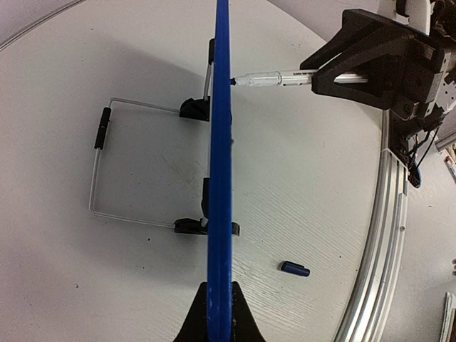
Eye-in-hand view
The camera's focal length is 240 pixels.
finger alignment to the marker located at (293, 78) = 4.5cm to the right, 7.7cm up
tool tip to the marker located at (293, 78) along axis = 9.0cm
